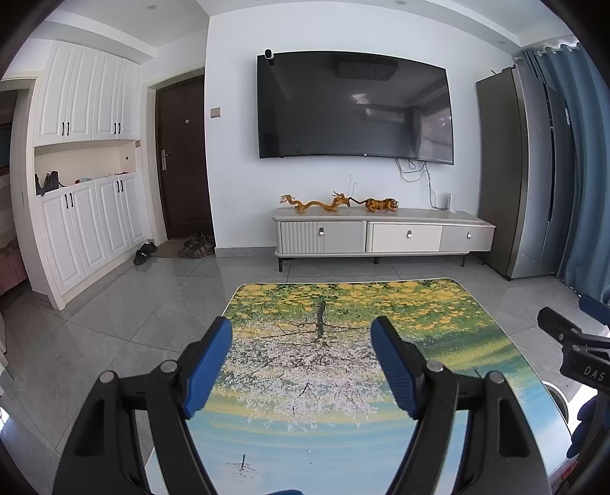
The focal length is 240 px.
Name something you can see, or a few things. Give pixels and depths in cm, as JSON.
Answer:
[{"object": "grey tiled floor", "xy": [114, 305], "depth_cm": 127.6}, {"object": "worktop", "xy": [439, 305], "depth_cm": 45.8}]

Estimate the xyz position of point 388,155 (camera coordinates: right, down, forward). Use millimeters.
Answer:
(649, -759, 1562)

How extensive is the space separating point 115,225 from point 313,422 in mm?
2549

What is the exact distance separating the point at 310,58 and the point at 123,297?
229.9 cm

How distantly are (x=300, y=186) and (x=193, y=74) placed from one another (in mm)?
1839

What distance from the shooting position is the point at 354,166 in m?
1.65

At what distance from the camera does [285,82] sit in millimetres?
1380

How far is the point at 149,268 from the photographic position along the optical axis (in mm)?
1851

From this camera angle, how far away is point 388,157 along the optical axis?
157.3cm

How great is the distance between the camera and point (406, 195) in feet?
5.66

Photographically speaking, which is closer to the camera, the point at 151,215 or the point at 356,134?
the point at 356,134

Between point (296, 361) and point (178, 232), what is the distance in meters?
2.73

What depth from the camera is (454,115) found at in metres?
1.42

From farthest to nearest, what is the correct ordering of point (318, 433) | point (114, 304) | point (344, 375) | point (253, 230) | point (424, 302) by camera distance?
point (253, 230), point (114, 304), point (424, 302), point (344, 375), point (318, 433)

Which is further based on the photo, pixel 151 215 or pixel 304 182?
pixel 151 215

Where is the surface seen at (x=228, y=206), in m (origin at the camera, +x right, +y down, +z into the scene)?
(-0.602, -0.411, 1.839)

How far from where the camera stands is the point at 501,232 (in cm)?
140.1

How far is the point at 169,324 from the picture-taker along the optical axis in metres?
1.13
